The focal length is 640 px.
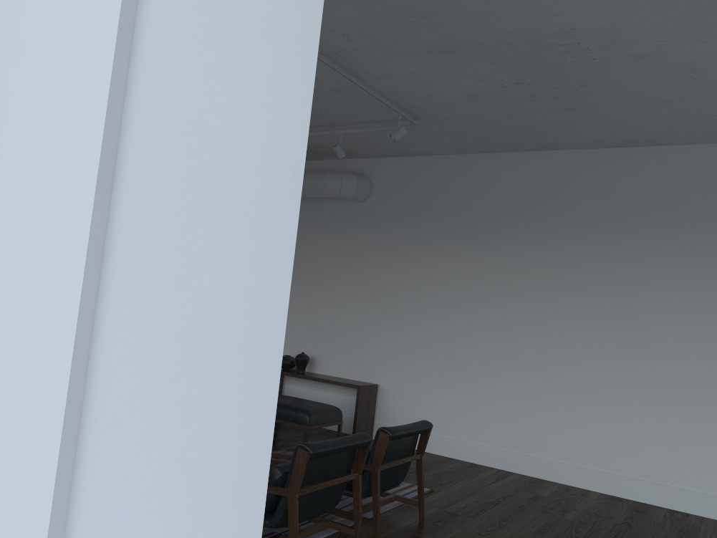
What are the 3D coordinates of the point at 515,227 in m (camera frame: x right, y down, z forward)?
(1.61, -0.43, 6.51)

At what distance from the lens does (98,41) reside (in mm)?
1348

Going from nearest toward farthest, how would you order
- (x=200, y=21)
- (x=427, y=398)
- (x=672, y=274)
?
(x=200, y=21) → (x=672, y=274) → (x=427, y=398)

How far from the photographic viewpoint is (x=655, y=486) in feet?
18.3

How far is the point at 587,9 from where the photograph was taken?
357cm

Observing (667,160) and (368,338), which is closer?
(667,160)

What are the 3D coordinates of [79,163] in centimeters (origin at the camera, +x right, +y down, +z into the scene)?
(-59, -22, 133)

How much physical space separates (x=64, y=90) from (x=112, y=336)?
2.93ft

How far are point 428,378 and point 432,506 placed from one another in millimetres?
2119

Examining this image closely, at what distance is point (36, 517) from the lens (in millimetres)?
1274

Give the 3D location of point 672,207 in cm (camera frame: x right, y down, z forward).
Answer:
(285, -56, 576)

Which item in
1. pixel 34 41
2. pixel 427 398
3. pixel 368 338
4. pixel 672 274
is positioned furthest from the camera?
pixel 368 338

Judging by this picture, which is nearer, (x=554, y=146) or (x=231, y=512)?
(x=231, y=512)

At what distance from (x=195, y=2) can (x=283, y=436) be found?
6320 mm

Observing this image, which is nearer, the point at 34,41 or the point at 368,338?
the point at 34,41

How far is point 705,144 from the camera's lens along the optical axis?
5678 mm

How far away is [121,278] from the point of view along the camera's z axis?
74 centimetres

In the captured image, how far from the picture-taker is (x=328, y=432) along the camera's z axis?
723cm

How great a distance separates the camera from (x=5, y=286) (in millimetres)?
1428

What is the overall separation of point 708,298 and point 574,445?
1795 mm

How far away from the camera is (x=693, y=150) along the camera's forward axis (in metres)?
5.72

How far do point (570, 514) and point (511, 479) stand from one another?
97 cm

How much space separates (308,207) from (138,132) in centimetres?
724
